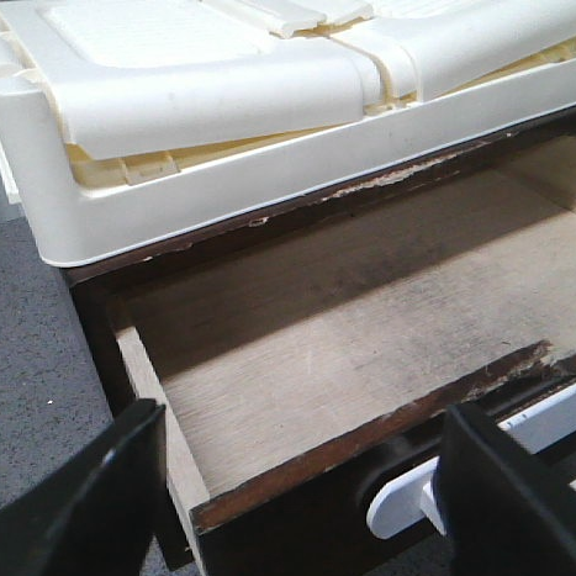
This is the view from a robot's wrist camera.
Name the object, the white handle seen at (550, 413) or the cream plastic crate seen at (218, 111), that is closer to the gripper's fingertips.
A. the white handle
B. the cream plastic crate

A. the white handle

If the robot moves its gripper to the right, does the gripper move toward the drawer seen at (378, 310)?
A. No
B. Yes

B. Yes

The white handle seen at (550, 413) stays put; to reach it, must the drawer seen at (378, 310) move farther from the camera or closer to it?
A. farther
B. closer

B. closer

